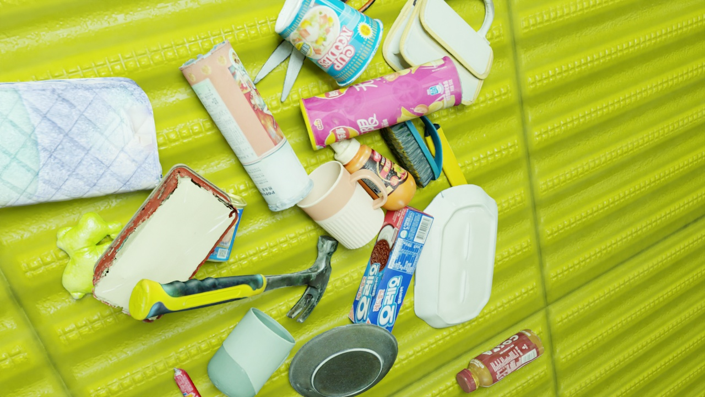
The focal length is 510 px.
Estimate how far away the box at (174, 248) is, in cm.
57.6
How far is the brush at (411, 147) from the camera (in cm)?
76.4
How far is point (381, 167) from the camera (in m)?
0.710
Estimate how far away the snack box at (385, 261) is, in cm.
79.8
